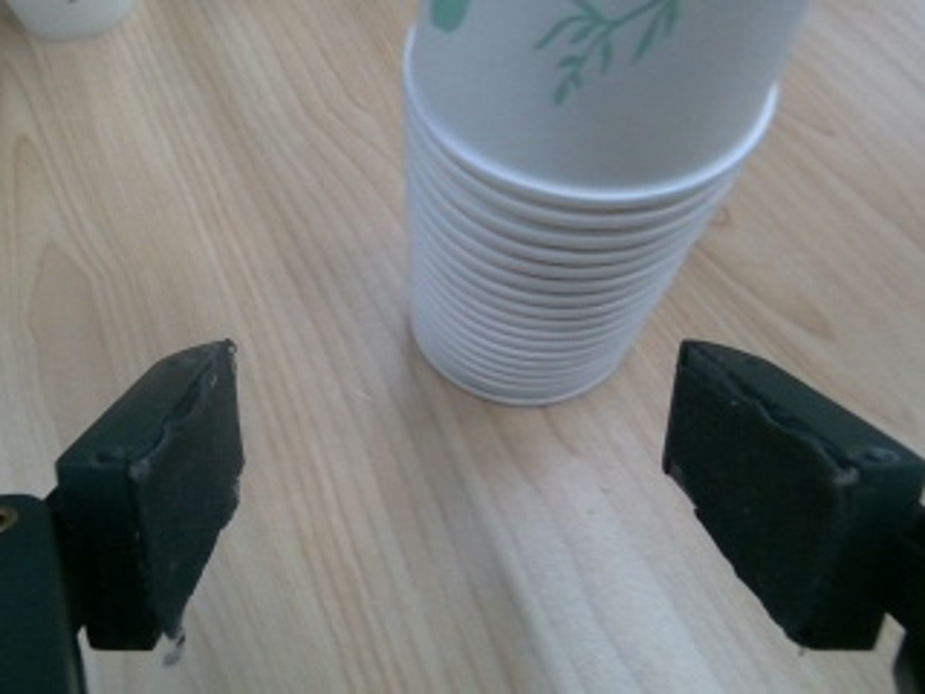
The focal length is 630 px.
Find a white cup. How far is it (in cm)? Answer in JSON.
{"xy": [576, 120], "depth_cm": 9.8}
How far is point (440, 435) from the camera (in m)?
0.188
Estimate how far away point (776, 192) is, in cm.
22.7
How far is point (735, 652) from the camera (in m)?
0.159
